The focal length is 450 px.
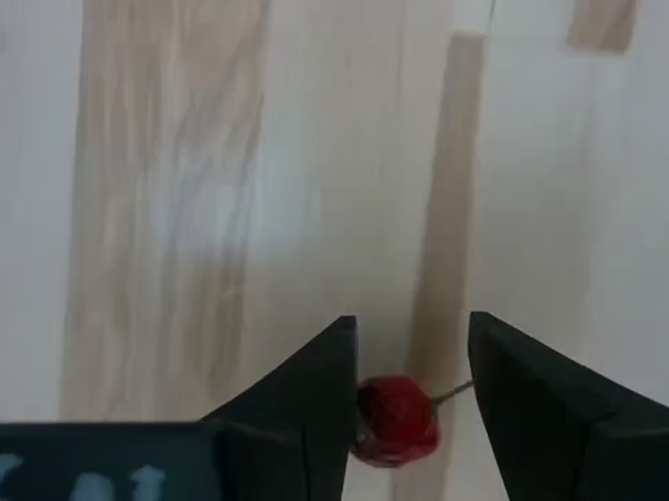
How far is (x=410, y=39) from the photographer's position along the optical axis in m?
0.109

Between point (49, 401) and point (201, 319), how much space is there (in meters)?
0.047

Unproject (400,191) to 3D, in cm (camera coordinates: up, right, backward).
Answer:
(1.5, 1.7, -11.2)

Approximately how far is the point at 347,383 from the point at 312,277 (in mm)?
37

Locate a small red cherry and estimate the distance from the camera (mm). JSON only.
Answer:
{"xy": [397, 415], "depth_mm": 101}

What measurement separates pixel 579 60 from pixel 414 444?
0.100 meters

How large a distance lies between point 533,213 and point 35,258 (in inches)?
5.04

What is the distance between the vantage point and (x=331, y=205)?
0.114m

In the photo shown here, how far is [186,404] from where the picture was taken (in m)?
0.122

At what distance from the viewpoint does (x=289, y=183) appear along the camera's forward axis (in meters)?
0.115

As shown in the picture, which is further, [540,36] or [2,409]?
[2,409]

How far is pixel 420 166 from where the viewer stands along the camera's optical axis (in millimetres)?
111

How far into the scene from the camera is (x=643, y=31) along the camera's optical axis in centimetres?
10.4

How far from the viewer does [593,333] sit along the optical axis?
111 mm

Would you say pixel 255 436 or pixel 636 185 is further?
pixel 636 185

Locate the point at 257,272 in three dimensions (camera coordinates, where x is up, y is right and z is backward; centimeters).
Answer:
(-0.6, -2.0, -11.7)

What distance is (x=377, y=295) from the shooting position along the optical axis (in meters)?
0.115

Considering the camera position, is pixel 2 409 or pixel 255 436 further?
pixel 2 409
